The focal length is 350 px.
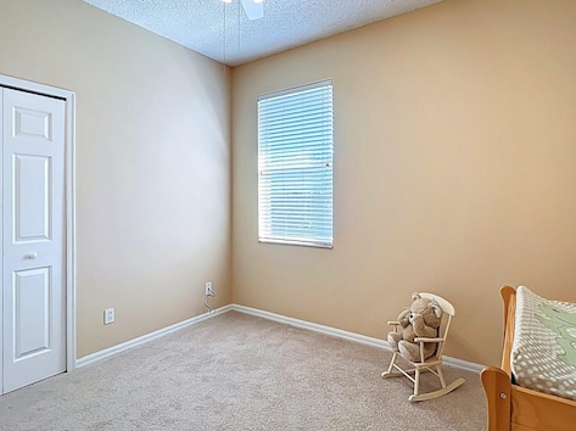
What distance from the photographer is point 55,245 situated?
265 cm

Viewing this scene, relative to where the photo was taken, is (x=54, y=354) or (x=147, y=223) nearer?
(x=54, y=354)

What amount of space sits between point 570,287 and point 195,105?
137 inches

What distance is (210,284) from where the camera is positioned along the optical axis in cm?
385

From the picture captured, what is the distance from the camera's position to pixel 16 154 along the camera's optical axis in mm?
2420

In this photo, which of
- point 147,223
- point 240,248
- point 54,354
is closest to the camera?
point 54,354

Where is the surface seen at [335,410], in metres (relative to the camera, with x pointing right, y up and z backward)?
(0.29, -1.16, -2.14)

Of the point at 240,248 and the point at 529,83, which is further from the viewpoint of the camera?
the point at 240,248

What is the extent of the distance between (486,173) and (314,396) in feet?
6.33

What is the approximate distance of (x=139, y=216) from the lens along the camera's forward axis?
3168 millimetres

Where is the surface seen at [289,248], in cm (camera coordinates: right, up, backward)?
(2, -34, -363)

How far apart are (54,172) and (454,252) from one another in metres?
3.03

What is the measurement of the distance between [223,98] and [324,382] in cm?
304

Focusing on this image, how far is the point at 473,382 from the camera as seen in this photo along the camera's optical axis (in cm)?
242

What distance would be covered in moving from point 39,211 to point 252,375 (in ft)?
6.31

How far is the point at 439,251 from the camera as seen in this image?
8.83ft

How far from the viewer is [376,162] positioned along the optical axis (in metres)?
2.98

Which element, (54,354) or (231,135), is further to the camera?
(231,135)

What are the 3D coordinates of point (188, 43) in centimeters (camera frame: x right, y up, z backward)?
(-97, 169, -340)

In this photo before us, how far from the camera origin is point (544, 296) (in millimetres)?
2300

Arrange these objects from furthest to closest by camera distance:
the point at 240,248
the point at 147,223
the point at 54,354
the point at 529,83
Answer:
the point at 240,248
the point at 147,223
the point at 54,354
the point at 529,83

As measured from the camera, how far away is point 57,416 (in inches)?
85.2

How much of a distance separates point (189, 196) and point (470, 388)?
289 cm
